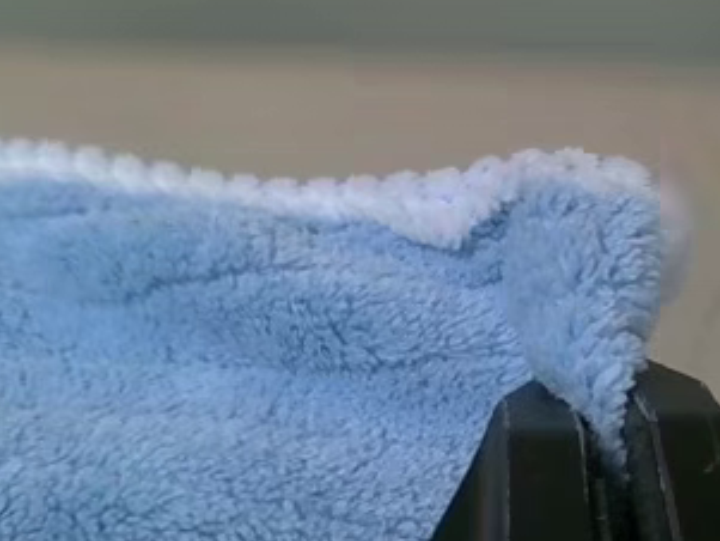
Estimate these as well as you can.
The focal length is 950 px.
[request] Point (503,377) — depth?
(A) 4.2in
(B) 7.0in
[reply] A
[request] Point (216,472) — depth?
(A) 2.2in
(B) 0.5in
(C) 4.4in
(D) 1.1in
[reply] C
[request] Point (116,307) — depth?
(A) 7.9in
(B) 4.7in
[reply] B
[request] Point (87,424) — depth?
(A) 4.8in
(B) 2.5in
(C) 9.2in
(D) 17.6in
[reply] A
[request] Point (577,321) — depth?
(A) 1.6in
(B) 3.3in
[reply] B
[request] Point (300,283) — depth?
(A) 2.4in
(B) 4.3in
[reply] B
